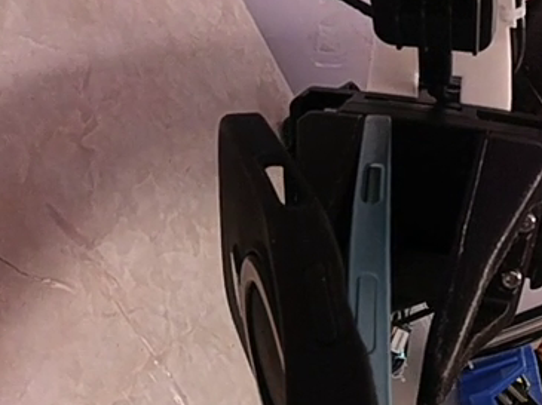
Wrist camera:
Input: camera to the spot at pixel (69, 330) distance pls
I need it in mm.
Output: 228 mm from the camera.
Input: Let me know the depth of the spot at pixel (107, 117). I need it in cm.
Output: It's 31.4 cm away.
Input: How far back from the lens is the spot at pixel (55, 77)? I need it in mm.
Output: Its depth is about 284 mm.
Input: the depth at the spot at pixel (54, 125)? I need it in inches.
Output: Depth: 10.6 in.
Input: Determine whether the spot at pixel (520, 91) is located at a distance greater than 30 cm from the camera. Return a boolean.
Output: false
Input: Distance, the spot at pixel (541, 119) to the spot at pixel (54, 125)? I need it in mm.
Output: approx 238 mm
